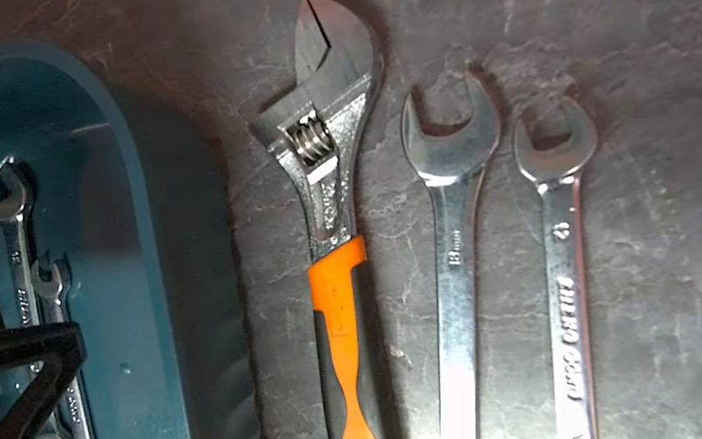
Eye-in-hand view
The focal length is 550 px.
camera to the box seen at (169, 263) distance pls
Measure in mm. approx. 177 mm
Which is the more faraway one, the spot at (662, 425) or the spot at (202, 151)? the spot at (202, 151)
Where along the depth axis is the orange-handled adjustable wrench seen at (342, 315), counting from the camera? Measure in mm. approx. 208 mm
